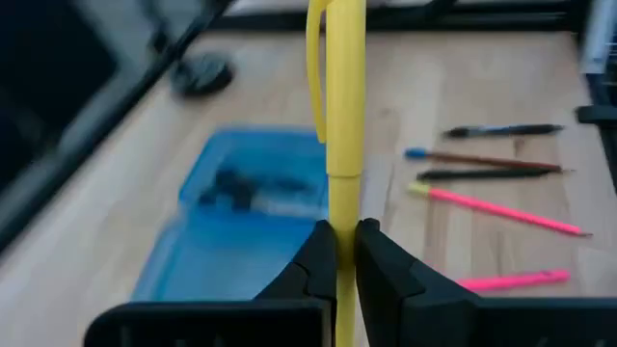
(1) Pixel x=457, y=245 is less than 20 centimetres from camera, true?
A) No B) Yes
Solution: A) No
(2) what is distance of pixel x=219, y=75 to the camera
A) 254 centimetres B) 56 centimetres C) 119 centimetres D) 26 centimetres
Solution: B) 56 centimetres
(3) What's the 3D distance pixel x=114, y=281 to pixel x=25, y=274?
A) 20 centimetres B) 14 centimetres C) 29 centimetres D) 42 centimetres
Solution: B) 14 centimetres
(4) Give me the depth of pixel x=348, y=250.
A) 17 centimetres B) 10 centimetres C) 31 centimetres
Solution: B) 10 centimetres
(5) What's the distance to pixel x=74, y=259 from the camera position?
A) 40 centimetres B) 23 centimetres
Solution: A) 40 centimetres
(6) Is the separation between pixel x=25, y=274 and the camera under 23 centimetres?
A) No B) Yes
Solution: A) No
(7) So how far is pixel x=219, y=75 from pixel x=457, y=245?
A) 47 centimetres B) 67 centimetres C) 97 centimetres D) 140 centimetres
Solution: A) 47 centimetres
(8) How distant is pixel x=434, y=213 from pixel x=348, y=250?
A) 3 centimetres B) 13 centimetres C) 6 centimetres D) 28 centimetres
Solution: D) 28 centimetres
